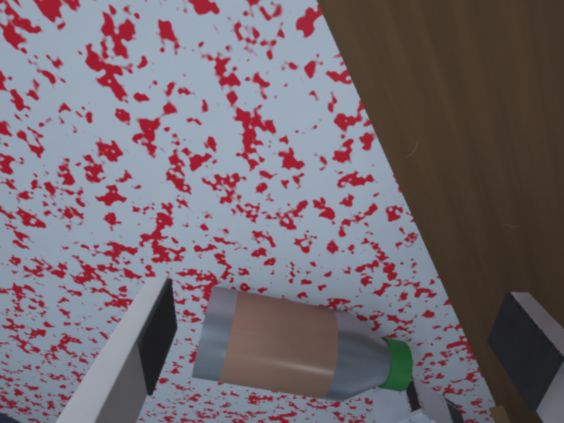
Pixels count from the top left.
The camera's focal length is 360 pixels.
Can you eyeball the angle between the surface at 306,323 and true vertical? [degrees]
4°

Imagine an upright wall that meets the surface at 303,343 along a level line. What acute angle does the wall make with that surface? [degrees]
29°

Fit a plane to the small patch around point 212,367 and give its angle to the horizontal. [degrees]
12°

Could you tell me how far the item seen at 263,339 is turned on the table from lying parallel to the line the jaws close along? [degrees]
12°

